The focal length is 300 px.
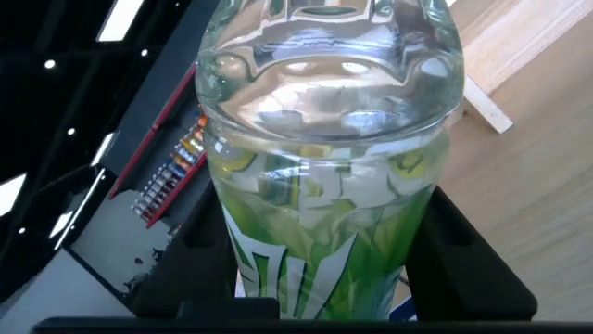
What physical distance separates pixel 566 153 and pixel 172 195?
222.4 cm

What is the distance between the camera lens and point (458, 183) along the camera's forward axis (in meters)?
0.412

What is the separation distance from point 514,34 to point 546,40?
0.135 ft

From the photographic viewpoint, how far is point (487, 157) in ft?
1.305

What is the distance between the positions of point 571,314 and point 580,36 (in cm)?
36.6

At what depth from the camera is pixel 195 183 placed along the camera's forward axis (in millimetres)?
2274

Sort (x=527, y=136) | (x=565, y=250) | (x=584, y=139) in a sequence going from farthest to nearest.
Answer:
(x=527, y=136) → (x=584, y=139) → (x=565, y=250)

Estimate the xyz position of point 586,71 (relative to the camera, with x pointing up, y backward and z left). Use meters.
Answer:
(0.115, -0.363, -0.353)

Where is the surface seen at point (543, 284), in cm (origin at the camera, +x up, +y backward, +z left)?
(-9.1, -23.3, -19.4)

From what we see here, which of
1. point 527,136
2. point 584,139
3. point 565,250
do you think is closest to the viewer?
point 565,250

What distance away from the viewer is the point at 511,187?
0.329 m

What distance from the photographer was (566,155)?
0.299 metres

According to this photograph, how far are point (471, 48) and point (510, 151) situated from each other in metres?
0.150

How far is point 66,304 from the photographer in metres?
0.646

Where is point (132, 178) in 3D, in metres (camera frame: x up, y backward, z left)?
(-0.094, -2.399, 1.284)

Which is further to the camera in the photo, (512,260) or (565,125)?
(565,125)

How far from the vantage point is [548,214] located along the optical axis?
270 mm

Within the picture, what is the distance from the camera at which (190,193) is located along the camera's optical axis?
7.582 ft

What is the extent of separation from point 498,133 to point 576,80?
9.9 cm

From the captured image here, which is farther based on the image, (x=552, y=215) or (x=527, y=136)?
(x=527, y=136)

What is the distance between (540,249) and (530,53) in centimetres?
28.8

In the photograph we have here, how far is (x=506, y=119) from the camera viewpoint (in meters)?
0.395

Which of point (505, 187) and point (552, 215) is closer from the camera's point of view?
point (552, 215)
